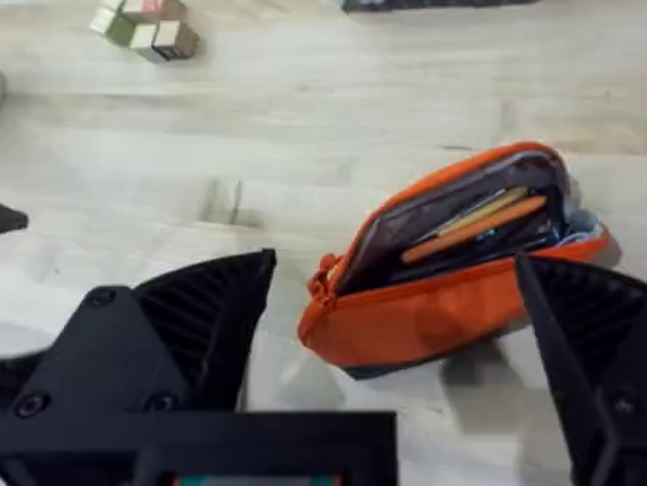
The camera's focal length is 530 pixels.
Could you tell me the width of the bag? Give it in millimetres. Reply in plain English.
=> Approximately 113 mm.
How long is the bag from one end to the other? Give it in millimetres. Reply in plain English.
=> Approximately 219 mm.
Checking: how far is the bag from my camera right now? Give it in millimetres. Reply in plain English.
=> Somewhere near 355 mm.
